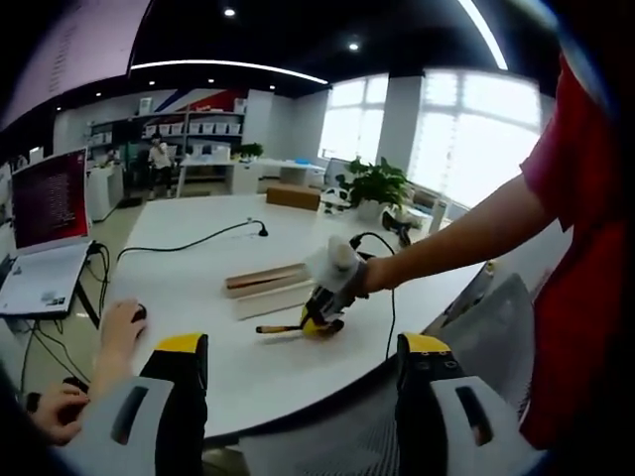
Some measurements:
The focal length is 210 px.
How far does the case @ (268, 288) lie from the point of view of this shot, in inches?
19.7 in
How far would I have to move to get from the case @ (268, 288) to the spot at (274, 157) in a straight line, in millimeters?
6109 mm
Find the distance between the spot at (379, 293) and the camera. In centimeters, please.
56.3 cm
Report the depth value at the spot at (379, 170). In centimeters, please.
108.7 cm
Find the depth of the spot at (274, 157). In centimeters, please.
592.4 cm
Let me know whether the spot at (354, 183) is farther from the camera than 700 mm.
yes
